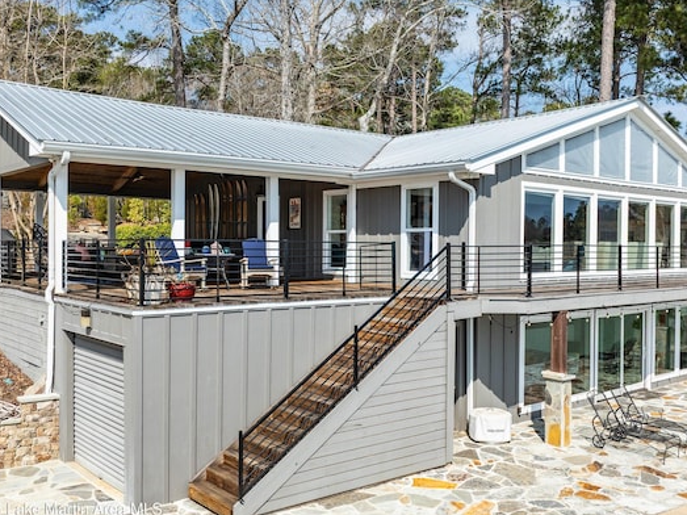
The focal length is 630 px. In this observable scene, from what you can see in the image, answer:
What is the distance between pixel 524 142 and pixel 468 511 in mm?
6266

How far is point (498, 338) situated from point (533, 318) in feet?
2.91

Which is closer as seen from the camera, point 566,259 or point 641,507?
point 641,507

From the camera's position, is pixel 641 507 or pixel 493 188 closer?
pixel 641 507

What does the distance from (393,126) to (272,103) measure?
19.6 feet

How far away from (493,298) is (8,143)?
9.06 m

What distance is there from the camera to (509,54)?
2649cm

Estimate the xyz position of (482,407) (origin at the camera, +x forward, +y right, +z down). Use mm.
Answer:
(10536, 2342, 2528)

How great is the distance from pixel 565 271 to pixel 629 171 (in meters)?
3.17

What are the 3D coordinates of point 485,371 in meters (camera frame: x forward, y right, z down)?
(10.77, 2.44, 1.95)

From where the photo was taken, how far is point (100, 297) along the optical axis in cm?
913

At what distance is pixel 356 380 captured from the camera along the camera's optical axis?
8.10 m

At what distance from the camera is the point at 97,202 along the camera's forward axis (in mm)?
33751

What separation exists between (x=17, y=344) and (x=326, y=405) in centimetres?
645

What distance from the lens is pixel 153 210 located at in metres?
33.7

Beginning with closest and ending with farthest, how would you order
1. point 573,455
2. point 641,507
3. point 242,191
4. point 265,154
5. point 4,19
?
point 641,507 < point 573,455 < point 265,154 < point 242,191 < point 4,19

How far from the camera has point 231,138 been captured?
1212 cm

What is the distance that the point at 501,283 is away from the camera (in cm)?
1105

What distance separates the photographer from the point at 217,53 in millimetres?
27094

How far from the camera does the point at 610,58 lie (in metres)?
20.1

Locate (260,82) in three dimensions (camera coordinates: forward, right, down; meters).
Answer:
(29.70, -3.85, -8.19)

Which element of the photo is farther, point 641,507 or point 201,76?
point 201,76

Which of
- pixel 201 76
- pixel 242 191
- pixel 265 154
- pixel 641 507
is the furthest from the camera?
pixel 201 76
